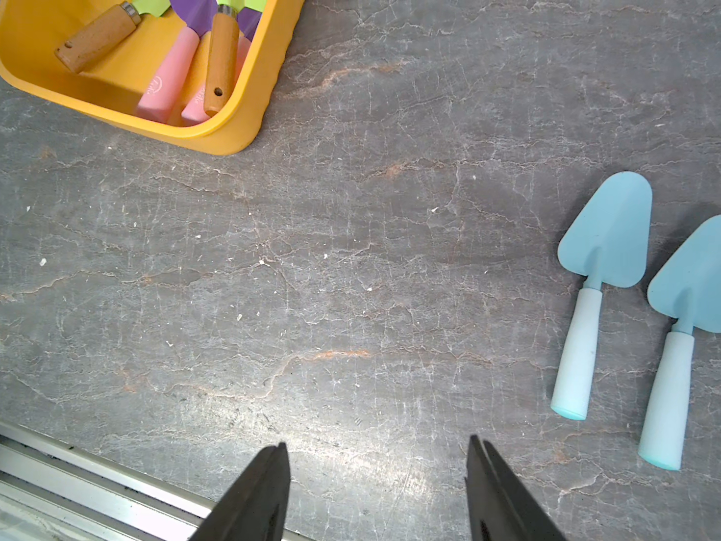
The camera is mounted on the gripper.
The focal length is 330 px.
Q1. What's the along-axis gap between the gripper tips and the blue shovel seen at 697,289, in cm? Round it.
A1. 19 centimeters

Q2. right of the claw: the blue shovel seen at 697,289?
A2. yes

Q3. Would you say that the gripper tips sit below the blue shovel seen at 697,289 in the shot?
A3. yes

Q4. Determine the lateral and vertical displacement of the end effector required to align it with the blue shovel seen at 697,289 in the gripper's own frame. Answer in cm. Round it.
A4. 28 centimeters right / 4 centimeters down

